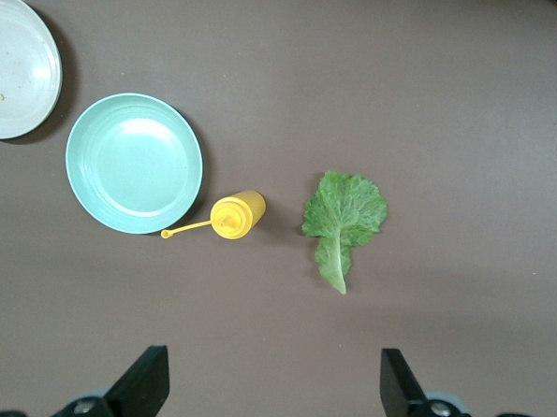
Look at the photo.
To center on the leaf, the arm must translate right.
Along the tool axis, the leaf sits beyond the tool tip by 14.2 inches.
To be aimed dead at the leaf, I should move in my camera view up.
